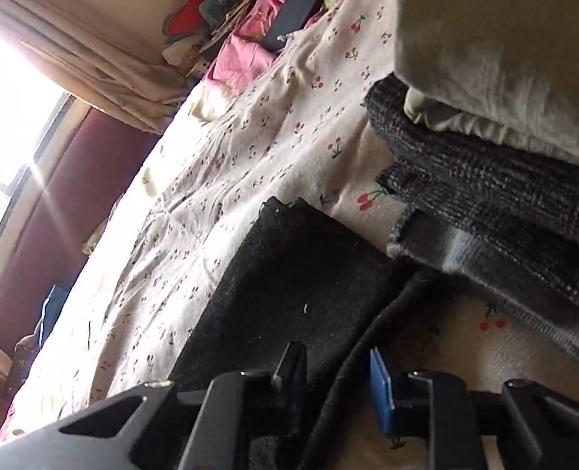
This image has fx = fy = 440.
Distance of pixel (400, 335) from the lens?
Along the camera's viewing axis, pixel (400, 335) is 163 mm out.

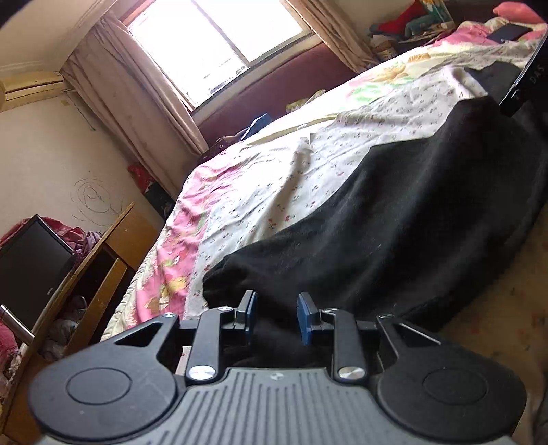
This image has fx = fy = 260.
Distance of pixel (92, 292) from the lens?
Along the camera's viewing axis, pixel (92, 292) is 904 mm out.

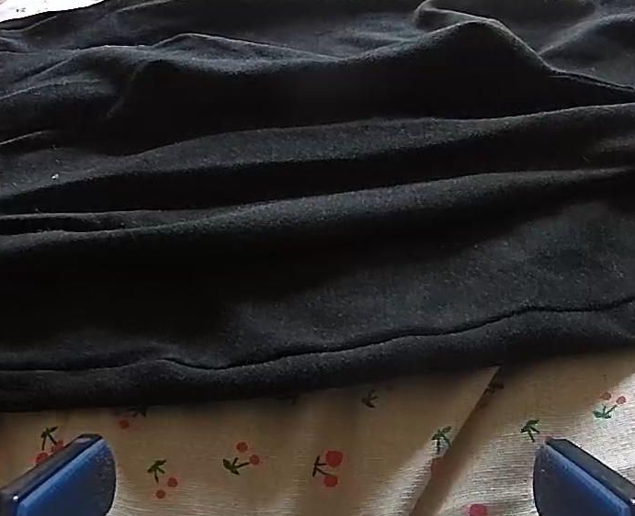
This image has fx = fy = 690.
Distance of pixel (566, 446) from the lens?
Along the camera's viewing axis, pixel (566, 446) is 130 mm out.

